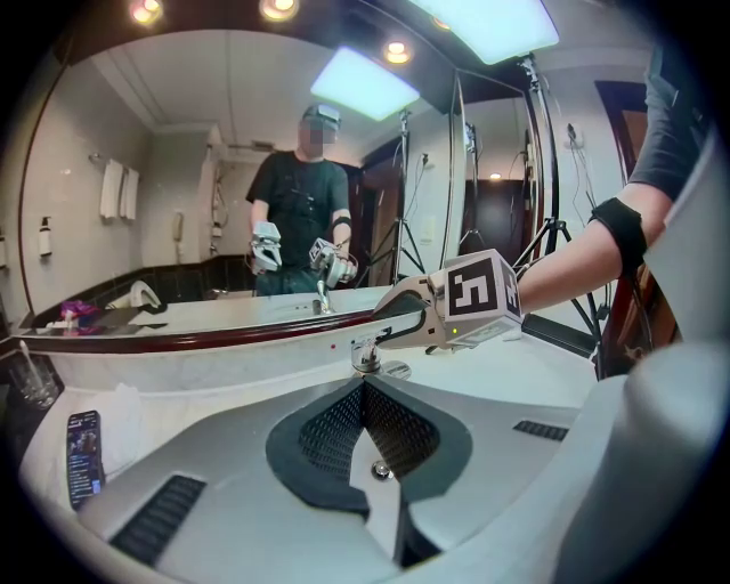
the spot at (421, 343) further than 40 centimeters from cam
nope
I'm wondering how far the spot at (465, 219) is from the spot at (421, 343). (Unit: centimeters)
My estimate is 88.4 centimeters.
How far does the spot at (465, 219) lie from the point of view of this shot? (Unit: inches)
Approximately 31.7 inches.
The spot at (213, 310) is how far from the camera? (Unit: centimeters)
About 60.8 centimeters from the camera.
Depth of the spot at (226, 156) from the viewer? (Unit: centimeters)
About 131.6 centimeters from the camera.
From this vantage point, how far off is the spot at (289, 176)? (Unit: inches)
Its depth is about 28.4 inches.
